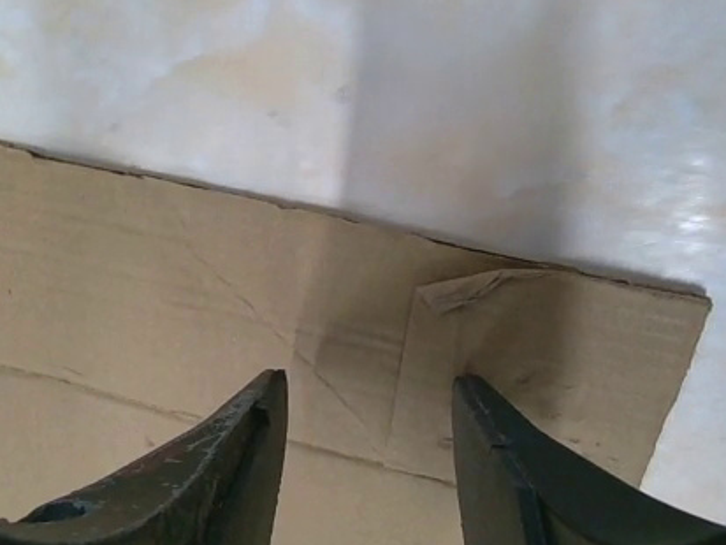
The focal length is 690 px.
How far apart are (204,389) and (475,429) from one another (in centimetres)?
7.9

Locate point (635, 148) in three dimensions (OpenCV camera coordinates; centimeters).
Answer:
(5.2, -2.4, 13.0)

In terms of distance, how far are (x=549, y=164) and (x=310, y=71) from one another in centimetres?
5.1

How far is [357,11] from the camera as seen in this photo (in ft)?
0.43

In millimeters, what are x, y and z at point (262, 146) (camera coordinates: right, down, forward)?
(-21, -26, 145)

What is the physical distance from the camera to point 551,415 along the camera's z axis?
0.15m

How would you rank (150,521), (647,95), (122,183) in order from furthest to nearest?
(122,183) → (647,95) → (150,521)

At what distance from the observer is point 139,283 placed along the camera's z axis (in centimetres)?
16.3

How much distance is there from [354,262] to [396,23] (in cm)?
4.9

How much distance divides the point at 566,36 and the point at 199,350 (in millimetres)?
106

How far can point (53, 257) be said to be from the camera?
0.17 m

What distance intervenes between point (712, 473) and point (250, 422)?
0.10m

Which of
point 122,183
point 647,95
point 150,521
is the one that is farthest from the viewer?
point 122,183

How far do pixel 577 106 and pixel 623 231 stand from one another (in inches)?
1.04

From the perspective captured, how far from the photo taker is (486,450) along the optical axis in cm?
10.4

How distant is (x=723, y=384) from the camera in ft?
0.47

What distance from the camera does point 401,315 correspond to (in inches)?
5.94

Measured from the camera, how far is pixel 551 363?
0.483 feet

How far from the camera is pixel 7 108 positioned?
0.507 feet

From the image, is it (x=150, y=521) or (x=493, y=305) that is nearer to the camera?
(x=150, y=521)

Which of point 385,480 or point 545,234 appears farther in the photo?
point 385,480

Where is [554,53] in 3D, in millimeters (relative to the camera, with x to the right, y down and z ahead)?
(36, -40, 128)
